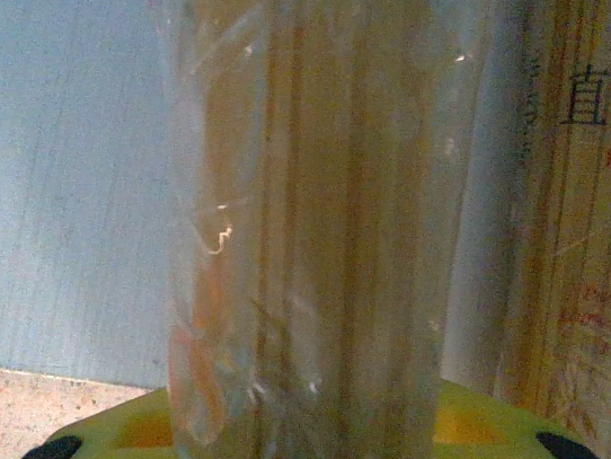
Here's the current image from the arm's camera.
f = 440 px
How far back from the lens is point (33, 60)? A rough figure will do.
Approx. 0.12m.
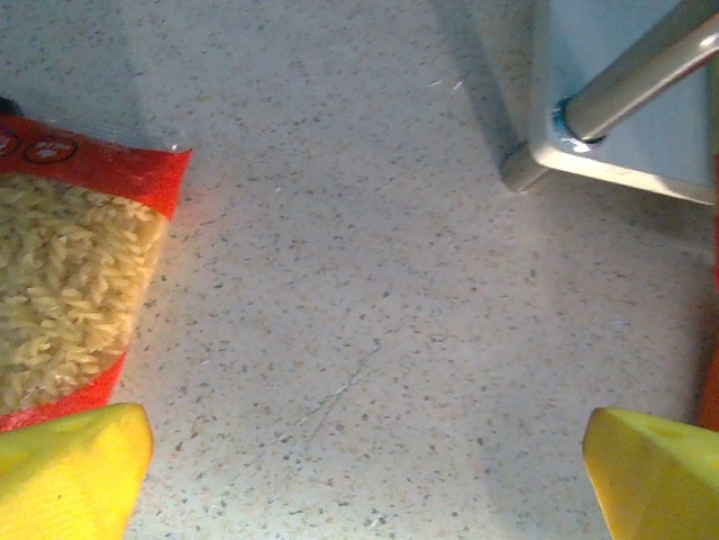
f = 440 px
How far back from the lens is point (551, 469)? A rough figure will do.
Approx. 0.25m.
